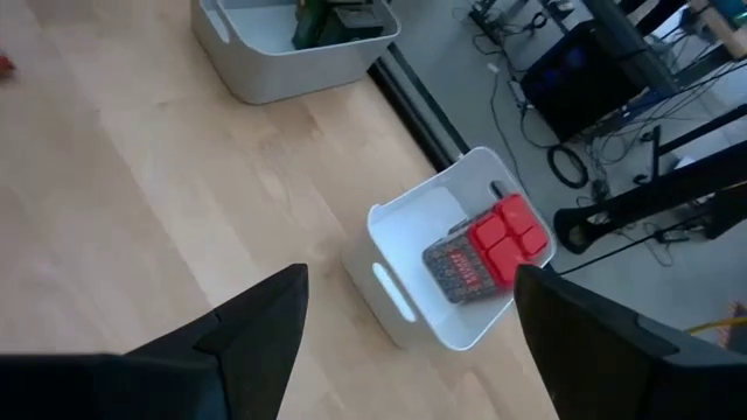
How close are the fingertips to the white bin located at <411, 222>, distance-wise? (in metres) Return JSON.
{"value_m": 0.314}
